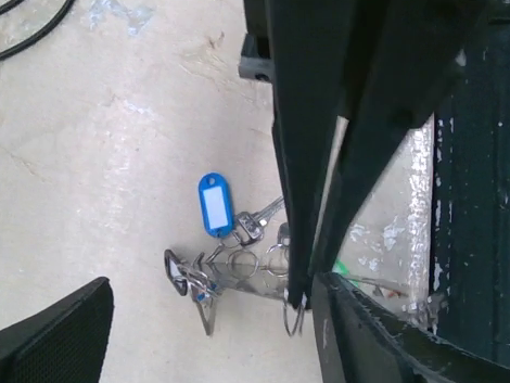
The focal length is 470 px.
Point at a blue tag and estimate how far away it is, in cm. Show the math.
Position in the image: (212, 184)
Edge pixels: (211, 173), (220, 238)
Apparent size = sqrt((220 - 211)^2 + (238 - 173)^2) = 66 px
Actual size ≈ 4.8 cm
Distance = focal length * actual size / apparent size = 470 * 4.8 / 66 = 34.2 cm
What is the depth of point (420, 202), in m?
0.34
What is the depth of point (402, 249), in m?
0.33
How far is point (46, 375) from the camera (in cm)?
9.0
